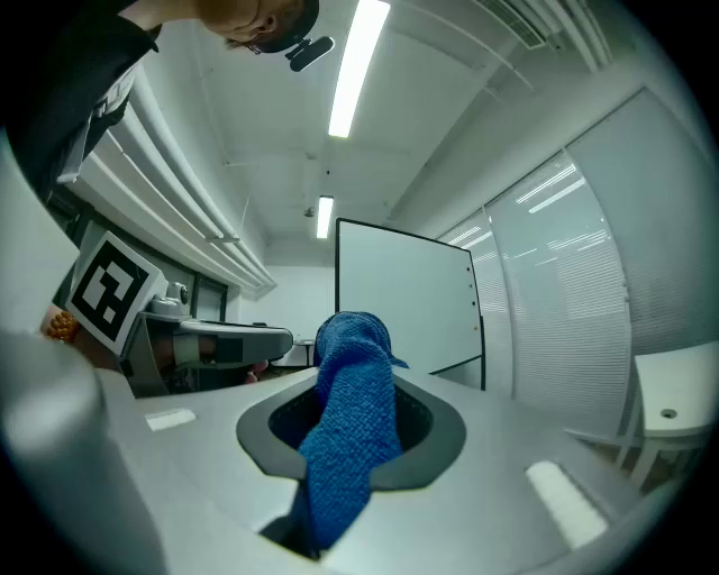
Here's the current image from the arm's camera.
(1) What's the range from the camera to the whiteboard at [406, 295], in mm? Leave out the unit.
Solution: 937
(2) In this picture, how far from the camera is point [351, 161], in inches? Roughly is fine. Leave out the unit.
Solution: 85
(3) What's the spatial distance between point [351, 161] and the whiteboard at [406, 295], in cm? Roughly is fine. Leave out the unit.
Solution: 225
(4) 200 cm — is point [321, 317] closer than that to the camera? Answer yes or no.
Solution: no
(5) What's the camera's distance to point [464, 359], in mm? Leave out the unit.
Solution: 1023
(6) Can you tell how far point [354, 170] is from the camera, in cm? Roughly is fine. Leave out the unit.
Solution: 233
